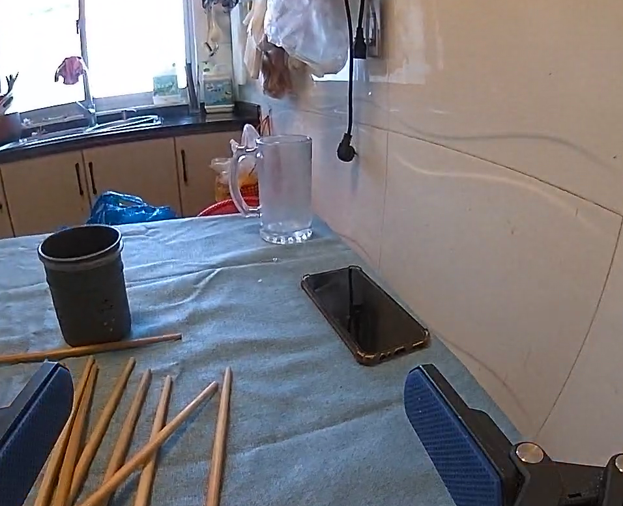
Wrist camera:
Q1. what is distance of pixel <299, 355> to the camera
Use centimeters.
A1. 35.3 cm.

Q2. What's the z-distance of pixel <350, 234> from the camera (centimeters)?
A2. 87.2 cm.

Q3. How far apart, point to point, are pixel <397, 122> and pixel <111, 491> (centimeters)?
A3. 62.8 cm.

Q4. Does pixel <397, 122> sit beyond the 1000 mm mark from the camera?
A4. Nope.

